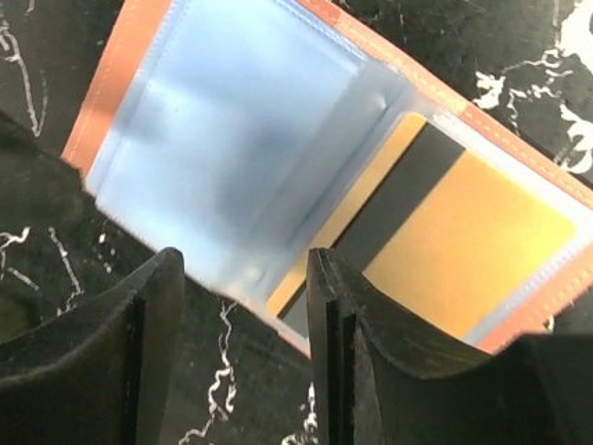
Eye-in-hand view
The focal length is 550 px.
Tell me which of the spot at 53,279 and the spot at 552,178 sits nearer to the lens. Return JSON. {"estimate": "spot at 552,178"}
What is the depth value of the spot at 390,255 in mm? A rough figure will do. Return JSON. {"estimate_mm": 166}
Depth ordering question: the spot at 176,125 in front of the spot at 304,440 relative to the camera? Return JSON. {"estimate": true}
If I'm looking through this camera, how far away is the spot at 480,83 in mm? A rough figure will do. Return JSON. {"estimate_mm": 148}
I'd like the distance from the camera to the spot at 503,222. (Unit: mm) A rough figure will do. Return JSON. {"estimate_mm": 154}
